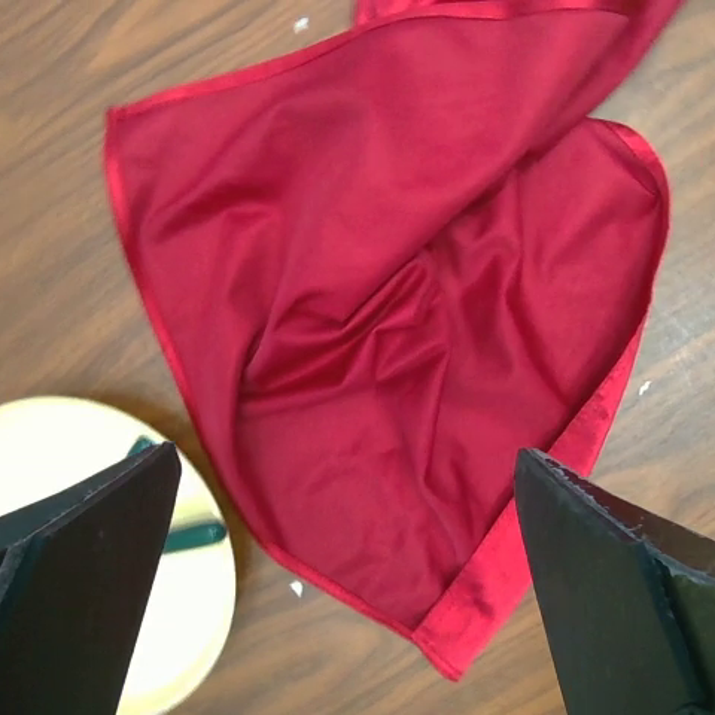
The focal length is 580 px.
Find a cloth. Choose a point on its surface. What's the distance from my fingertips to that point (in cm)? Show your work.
Where the fingertips would meet: at (344, 458), depth ≈ 14.8 cm
Cloth: at (393, 252), depth ≈ 28.7 cm
Forward = object depth - fingertip depth = 28.7 - 14.8 = 13.9 cm
Right of the fingertips ≈ 1.7 cm
Down from the fingertips ≈ -7.9 cm
Total distance = sqrt(forward^2 + right^2 + down^2) = sqrt(13.9^2 + 1.7^2 + (-7.9)^2) = 16.1 cm
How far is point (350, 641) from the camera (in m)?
0.352
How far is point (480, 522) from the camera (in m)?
0.334
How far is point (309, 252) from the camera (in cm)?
29.2
